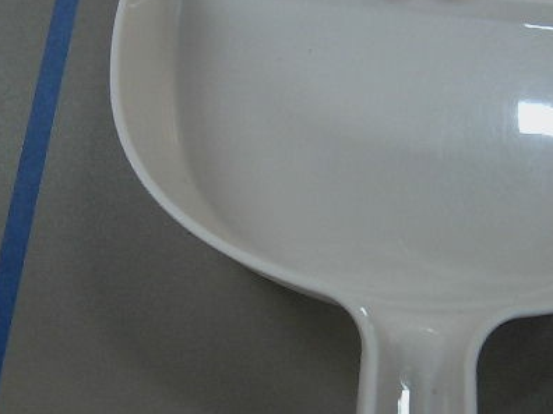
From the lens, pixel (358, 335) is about 24 cm away.
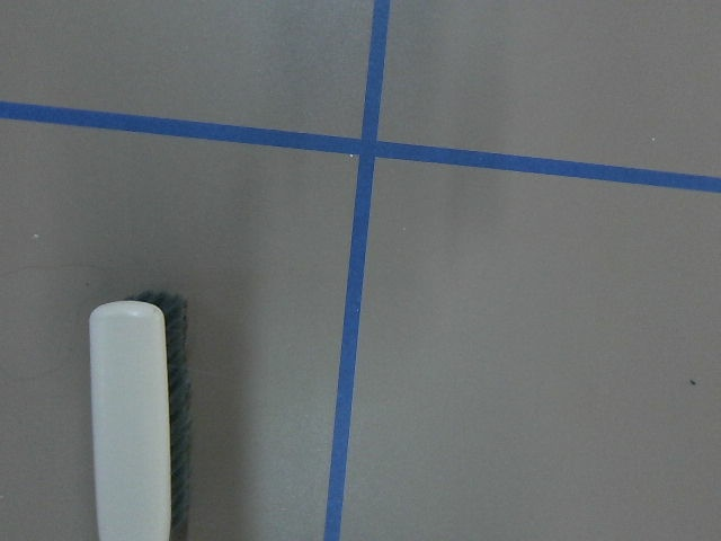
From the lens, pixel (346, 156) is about 32 cm away.
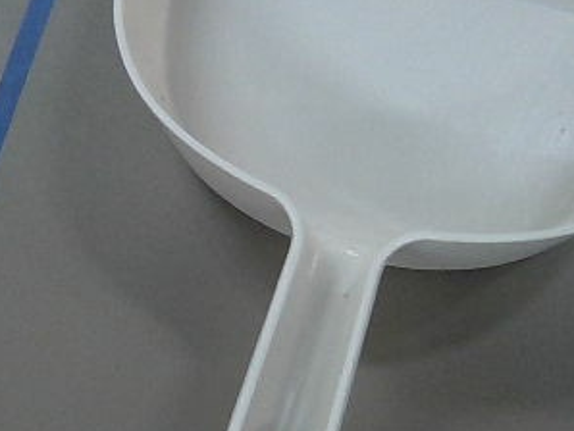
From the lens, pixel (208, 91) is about 37 cm away.
